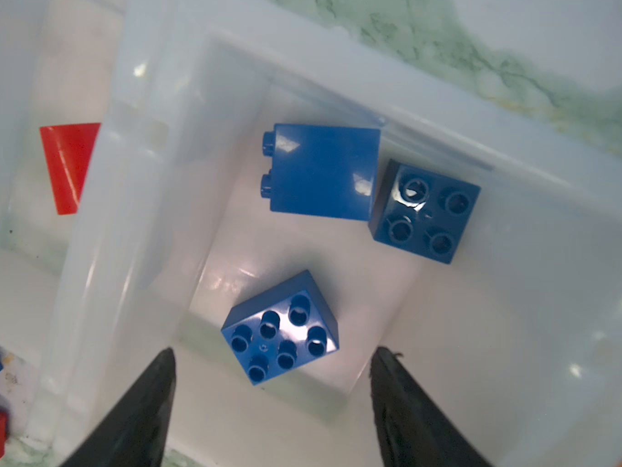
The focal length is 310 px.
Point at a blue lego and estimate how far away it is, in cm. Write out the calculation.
Position in the image: (321, 176)
Endpoints: (271, 167), (376, 175)
Apparent span = sqrt((376 - 271)^2 + (175 - 167)^2) = 105 px
Physical span ≈ 3.8 cm
Depth = focal length * physical span / apparent span = 310 * 3.8 / 105 = 11.2 cm
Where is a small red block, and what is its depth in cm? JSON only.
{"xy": [69, 142], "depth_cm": 11.7}
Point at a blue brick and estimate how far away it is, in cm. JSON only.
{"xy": [425, 203], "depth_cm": 12.2}
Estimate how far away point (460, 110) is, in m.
0.063
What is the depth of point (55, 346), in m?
0.093
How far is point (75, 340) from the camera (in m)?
0.091
